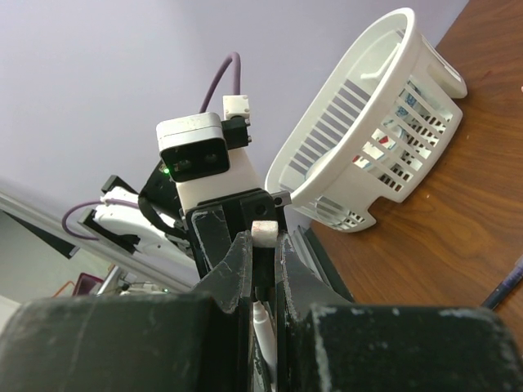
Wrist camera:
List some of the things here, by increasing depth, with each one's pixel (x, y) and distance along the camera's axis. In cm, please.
1. dark marker pen: [509, 278], 30.4 cm
2. white plastic basket: [386, 113], 43.8 cm

